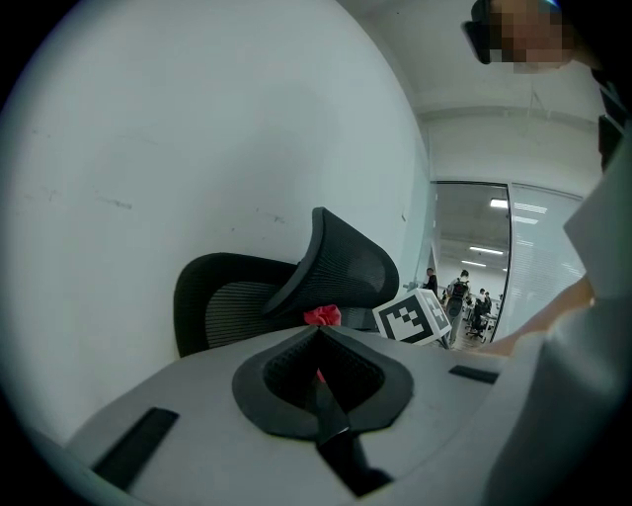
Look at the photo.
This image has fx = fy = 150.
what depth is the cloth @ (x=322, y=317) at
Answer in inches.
9.9
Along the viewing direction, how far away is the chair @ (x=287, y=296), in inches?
5.5
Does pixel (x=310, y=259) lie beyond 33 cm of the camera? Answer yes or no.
no
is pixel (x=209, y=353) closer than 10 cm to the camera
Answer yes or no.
yes
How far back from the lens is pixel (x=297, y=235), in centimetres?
33.4
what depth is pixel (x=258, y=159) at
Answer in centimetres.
24.6
